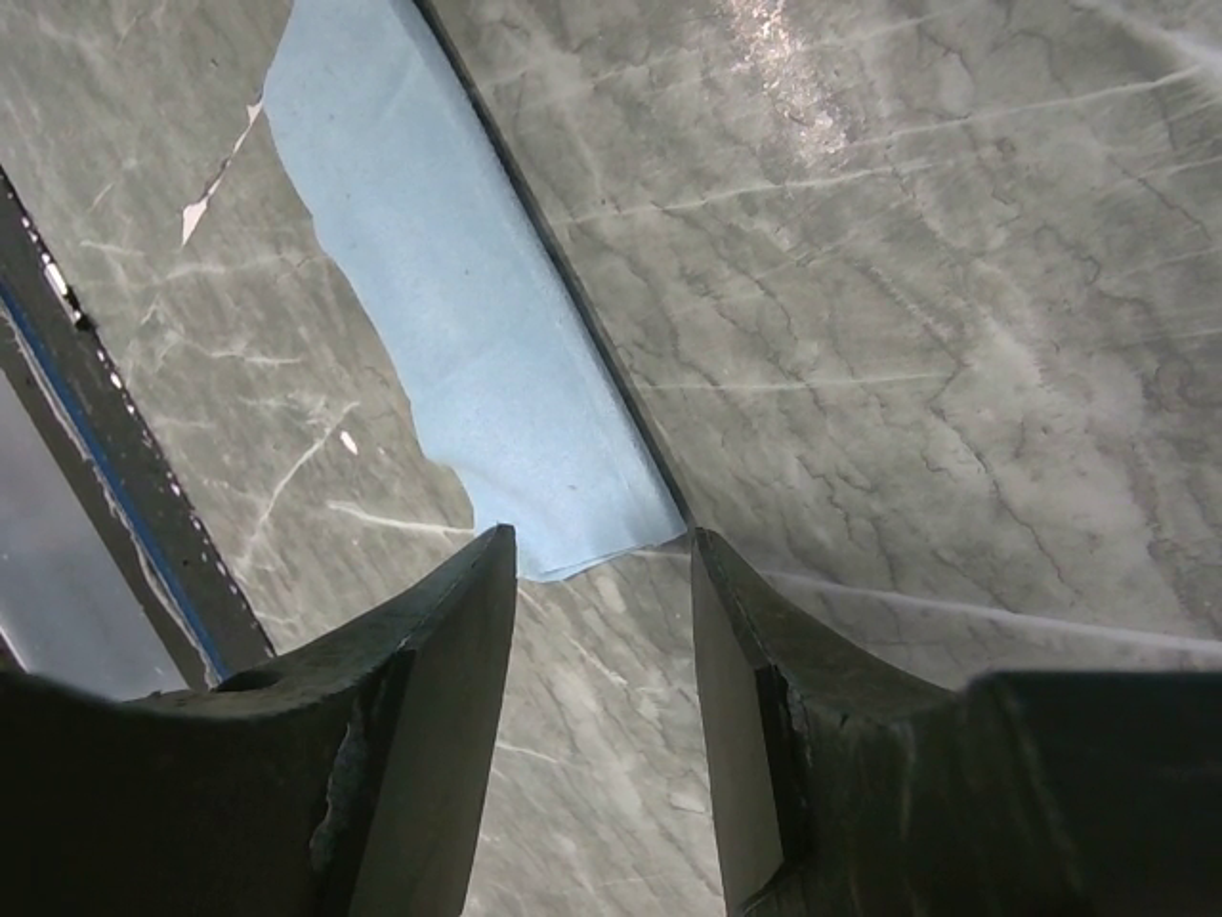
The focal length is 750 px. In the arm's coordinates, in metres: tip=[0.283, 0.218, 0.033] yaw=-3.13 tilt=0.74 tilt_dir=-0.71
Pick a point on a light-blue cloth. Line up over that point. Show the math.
Light-blue cloth: at (388, 157)
Where the gripper would land: (652, 509)
Offset right in the image: about -0.072 m
Offset up in the image: about 0.070 m
Image right, in the arm's axes = (cos(yaw), sin(yaw)) = (cos(-3.13), sin(-3.13)) = (-1.000, -0.012)
Image up, in the arm's axes = (-sin(yaw), cos(yaw)) = (0.012, -1.000)
Move = offset right * image right + offset up * image up = -0.072 * (-1.000, -0.012) + 0.070 * (0.012, -1.000) = (0.073, -0.069) m
Target = tip + move = (0.283, 0.218) + (0.073, -0.069) = (0.356, 0.149) m
Length of the move = sqrt(0.073^2 + (-0.069)^2) = 0.100 m
Already lined up (within 0.02 m)? 0.100 >= 0.02, so no
